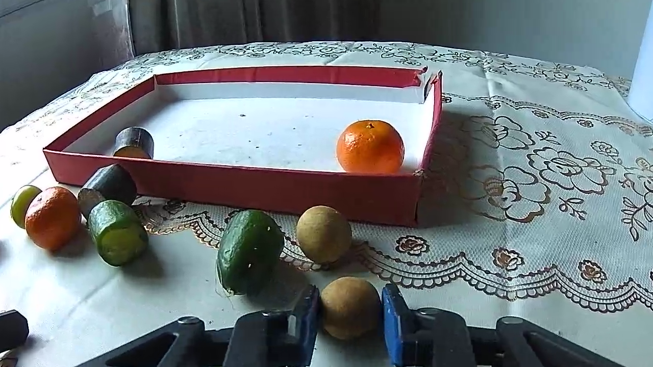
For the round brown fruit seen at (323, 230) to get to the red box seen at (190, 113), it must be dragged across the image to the left.
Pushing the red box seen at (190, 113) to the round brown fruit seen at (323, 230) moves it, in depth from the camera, closer
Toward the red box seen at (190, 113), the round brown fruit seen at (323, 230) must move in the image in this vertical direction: up.
